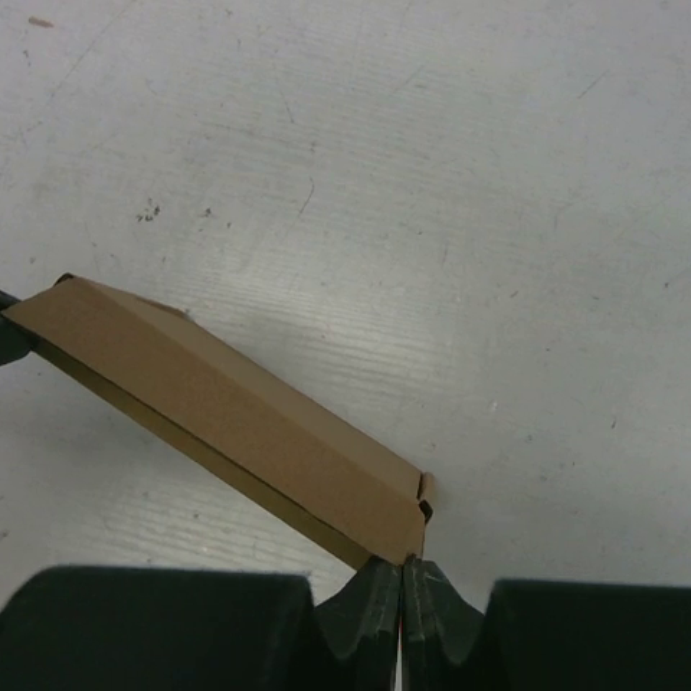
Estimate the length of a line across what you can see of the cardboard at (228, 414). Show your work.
Real size ≈ 13.1 cm
Opposite edges: (42, 292), (423, 542)
Size in the image = √((423 - 42)² + (542 - 292)²) = 456 px
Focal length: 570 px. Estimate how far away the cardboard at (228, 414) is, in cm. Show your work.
Depth = focal length · real size / size in the image = 570 · 13.1 / 456 = 16.4 cm
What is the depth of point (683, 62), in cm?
26.5
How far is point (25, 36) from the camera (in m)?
0.261
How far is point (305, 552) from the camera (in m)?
0.235
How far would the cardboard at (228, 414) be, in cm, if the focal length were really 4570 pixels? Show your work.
Depth = focal length · real size / size in the image = 4570 · 13.1 / 456 = 131.3 cm
